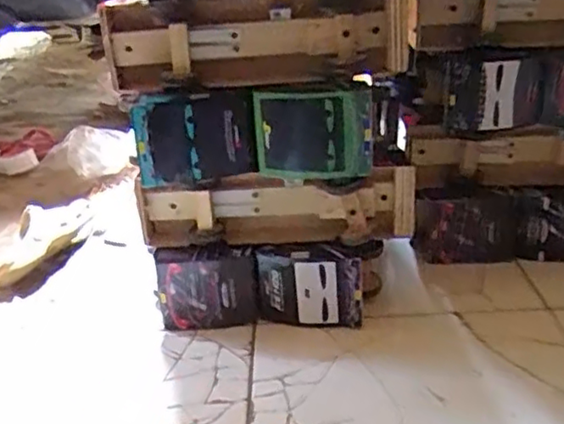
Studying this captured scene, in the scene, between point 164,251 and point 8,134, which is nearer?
point 164,251

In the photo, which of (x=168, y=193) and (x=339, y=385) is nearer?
(x=339, y=385)

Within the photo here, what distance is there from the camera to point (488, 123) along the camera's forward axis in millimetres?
895

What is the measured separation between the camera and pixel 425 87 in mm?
897

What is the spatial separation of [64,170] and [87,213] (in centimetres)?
33.5

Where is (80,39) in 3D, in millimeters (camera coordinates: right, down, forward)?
(-522, -447, 1667)

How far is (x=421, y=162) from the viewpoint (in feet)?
3.273

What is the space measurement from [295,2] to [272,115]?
0.130m

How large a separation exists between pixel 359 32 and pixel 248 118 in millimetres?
165

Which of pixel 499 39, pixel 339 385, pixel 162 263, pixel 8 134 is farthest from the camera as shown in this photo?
pixel 8 134

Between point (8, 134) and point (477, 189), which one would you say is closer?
point (477, 189)

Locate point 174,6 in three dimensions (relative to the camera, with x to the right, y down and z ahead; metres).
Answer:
(-0.125, -0.237, 0.742)

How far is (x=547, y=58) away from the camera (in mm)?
904

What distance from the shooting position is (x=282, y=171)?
2.580 feet

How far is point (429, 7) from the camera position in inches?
36.19

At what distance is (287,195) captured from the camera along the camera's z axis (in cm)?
83.7

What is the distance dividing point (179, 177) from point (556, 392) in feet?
1.665

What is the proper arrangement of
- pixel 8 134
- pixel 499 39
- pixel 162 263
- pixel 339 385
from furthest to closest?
1. pixel 8 134
2. pixel 499 39
3. pixel 162 263
4. pixel 339 385

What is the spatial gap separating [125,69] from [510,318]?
603 mm

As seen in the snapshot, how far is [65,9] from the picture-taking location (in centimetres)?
147.4

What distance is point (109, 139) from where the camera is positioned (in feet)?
5.171

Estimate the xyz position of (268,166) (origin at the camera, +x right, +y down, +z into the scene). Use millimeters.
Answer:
(-17, -56, 791)

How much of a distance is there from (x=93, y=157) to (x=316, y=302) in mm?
900
